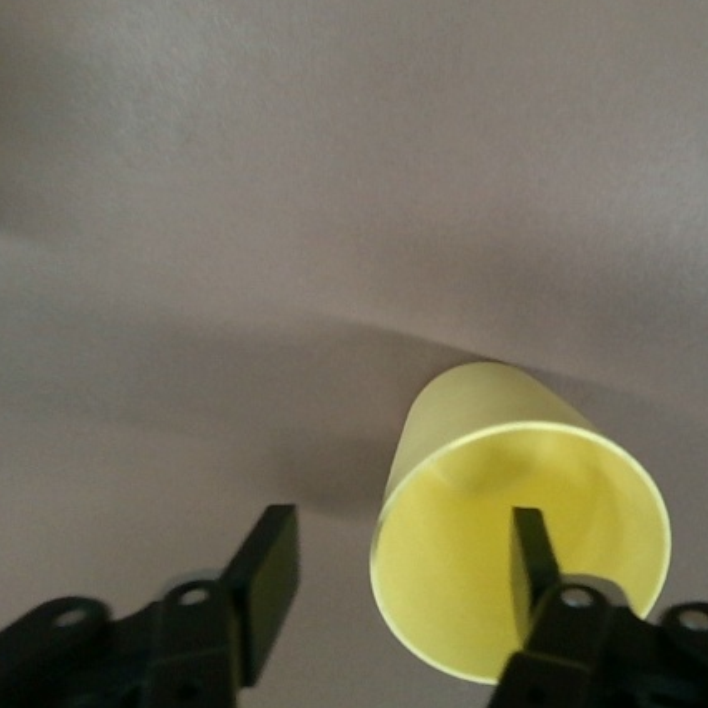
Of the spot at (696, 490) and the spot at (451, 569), the spot at (451, 569) is higher.
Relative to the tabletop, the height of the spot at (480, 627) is 0.068 m.
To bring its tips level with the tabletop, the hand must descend 0.078 m.
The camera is 0.223 m above the tabletop.
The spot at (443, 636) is 0.075 m above the tabletop.
